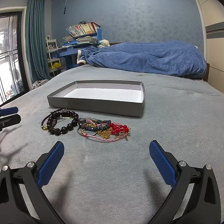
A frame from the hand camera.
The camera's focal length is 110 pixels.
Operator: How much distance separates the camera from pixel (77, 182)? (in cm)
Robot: The camera is 11.3 centimetres from pixel (77, 182).
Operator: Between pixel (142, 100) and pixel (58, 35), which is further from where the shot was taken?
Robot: Pixel (58, 35).
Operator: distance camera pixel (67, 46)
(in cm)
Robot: Roughly 140.4 centimetres.
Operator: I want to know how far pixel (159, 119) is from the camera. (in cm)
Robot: About 23.9 centimetres from the camera.
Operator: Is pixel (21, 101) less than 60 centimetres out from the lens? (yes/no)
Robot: Yes
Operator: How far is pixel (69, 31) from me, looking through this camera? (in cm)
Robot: About 144.5 centimetres.
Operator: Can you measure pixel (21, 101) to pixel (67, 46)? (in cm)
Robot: My estimate is 148.5 centimetres.
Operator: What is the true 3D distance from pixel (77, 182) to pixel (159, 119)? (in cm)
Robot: 21.7 centimetres or so.
